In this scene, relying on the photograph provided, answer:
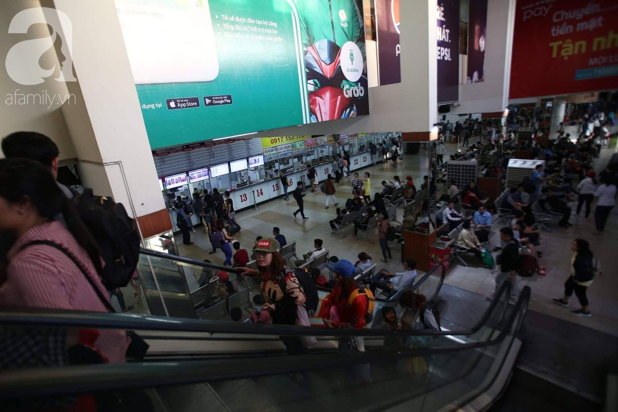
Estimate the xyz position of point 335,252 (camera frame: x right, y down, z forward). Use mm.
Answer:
(757, 1318, 8852)

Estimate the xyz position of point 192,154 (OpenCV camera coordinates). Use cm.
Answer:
(-500, -220, 1331)

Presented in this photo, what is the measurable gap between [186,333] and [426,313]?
3154 mm

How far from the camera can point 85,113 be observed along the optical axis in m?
3.38

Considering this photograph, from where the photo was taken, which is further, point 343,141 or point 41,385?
point 343,141

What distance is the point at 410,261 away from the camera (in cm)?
593

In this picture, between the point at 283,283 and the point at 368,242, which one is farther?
the point at 368,242

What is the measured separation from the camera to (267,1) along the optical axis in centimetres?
555

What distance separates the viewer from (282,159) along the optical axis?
1606 centimetres

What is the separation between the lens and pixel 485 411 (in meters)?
3.34

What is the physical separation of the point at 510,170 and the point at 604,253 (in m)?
5.00

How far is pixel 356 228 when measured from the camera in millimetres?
9766

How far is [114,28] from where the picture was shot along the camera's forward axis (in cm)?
346

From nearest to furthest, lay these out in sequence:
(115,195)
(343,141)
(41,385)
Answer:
(41,385)
(115,195)
(343,141)

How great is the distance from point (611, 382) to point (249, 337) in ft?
9.15

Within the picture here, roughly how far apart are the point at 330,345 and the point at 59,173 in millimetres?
4992

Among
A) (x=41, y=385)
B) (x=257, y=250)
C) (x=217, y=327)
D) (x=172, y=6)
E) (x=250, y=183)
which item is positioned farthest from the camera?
(x=250, y=183)

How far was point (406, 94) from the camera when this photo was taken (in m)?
6.77

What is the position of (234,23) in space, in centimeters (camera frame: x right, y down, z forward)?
(-124, -304, 514)

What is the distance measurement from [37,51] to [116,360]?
399cm

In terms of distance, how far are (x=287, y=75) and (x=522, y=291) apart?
5487mm

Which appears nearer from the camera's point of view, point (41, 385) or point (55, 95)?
point (41, 385)

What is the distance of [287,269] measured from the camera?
300 centimetres
